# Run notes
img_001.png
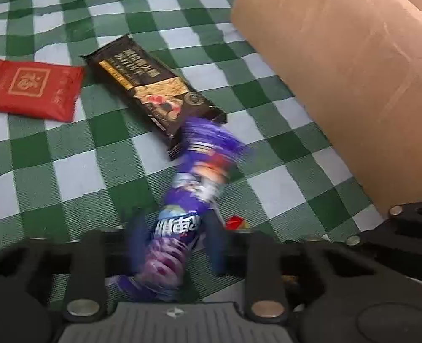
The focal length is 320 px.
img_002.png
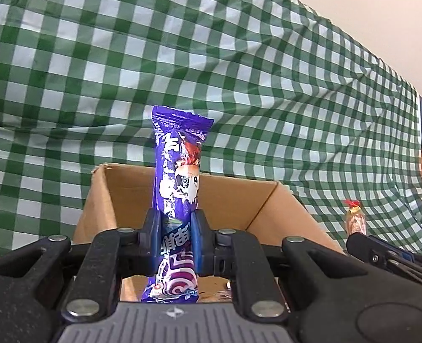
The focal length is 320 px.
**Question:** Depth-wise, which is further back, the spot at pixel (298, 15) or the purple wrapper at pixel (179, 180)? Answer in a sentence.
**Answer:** Out of the spot at pixel (298, 15) and the purple wrapper at pixel (179, 180), the one further from the camera is the spot at pixel (298, 15).

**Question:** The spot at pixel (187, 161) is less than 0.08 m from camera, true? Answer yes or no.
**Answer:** No

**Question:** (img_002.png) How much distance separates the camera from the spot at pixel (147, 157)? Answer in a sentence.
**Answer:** From the lens, the spot at pixel (147, 157) is about 0.596 m away.

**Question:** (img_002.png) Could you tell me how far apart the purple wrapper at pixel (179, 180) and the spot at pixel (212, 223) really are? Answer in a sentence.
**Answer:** A string stretched from the purple wrapper at pixel (179, 180) to the spot at pixel (212, 223) would measure 0.316 m.

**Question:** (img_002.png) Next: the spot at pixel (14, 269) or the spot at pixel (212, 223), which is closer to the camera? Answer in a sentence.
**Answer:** In the comparison between the spot at pixel (14, 269) and the spot at pixel (212, 223), the closer to the camera is the spot at pixel (14, 269).

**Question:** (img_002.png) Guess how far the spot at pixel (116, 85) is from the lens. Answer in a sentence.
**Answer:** Relative to the camera, the spot at pixel (116, 85) sits at a depth of 0.497 m.

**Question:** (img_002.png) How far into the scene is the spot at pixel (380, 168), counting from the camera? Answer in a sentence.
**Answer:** Measured from the camera, the spot at pixel (380, 168) is 1.017 m away.

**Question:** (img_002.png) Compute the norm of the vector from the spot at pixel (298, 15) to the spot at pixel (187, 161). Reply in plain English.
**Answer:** Straight-line distance, the spot at pixel (298, 15) to the spot at pixel (187, 161): 0.671 m.

